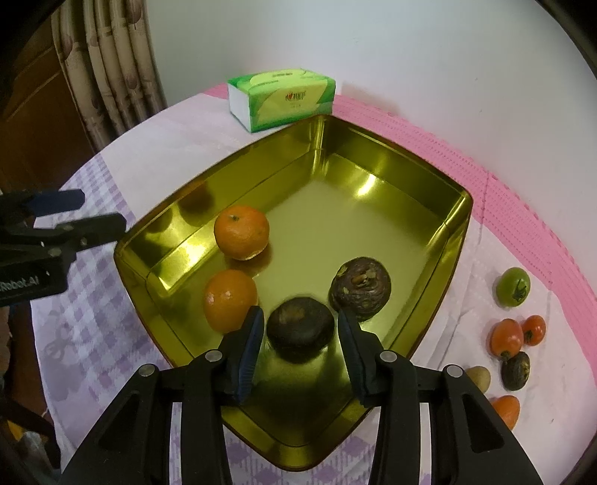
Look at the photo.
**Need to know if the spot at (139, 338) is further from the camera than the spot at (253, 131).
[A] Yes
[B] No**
[B] No

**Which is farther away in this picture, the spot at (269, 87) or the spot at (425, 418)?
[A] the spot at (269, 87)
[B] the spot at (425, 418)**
[A] the spot at (269, 87)

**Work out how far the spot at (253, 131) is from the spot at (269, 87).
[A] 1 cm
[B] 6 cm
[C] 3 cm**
[B] 6 cm

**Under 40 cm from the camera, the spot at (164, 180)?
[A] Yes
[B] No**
[A] Yes

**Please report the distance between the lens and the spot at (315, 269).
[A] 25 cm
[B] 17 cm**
[B] 17 cm

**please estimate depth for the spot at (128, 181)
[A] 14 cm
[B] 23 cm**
[B] 23 cm

